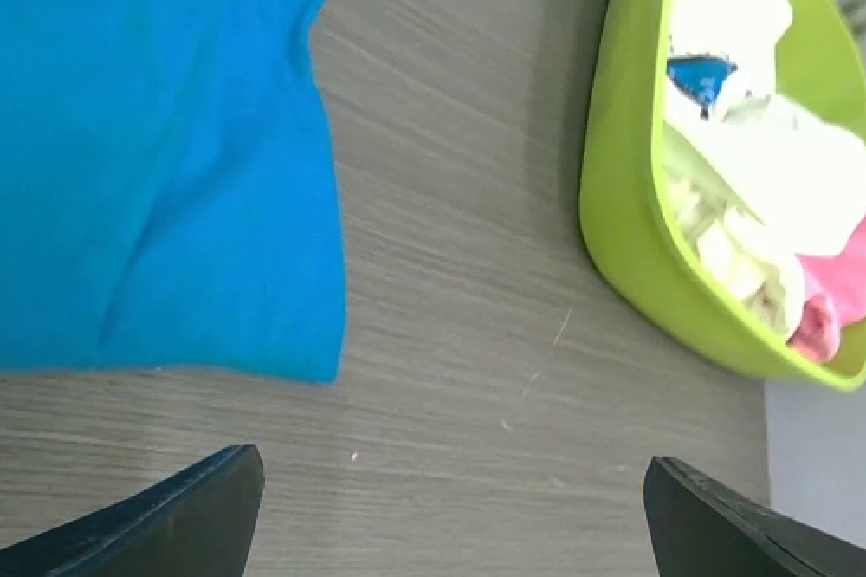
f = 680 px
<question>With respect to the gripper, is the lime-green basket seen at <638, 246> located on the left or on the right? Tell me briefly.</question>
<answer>Right, that's it.</answer>
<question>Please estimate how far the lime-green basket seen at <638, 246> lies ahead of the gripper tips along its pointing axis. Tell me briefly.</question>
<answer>Approx. 23.3 centimeters.</answer>
